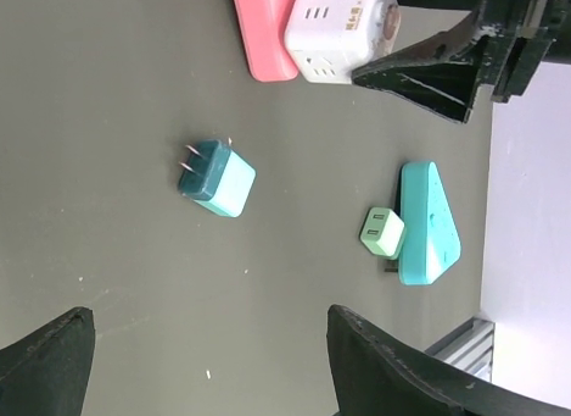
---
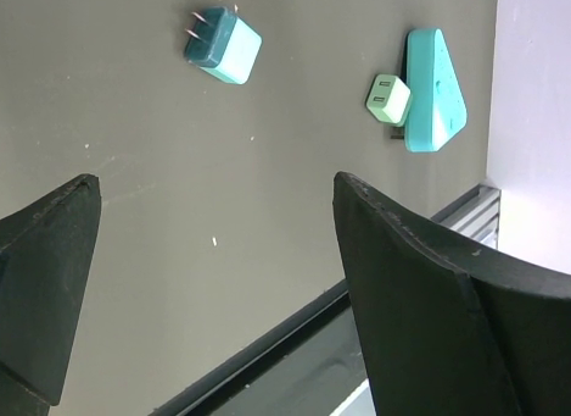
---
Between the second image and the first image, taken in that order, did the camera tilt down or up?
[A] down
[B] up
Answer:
B
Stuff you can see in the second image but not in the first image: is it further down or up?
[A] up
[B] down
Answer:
B
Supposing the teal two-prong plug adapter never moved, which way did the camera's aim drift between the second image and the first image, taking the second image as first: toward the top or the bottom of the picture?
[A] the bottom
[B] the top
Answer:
B
